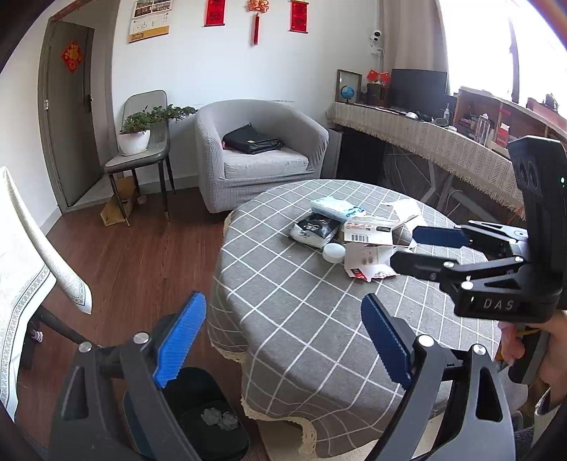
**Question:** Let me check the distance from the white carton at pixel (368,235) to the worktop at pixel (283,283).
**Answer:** 131 millimetres

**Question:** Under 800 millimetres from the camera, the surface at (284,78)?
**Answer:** no

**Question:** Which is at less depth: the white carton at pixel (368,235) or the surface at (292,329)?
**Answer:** the surface at (292,329)

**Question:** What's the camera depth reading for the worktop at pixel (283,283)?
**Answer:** 242 millimetres

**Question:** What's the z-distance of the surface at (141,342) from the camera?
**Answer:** 63 millimetres

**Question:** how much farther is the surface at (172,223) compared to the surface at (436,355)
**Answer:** 1167 millimetres

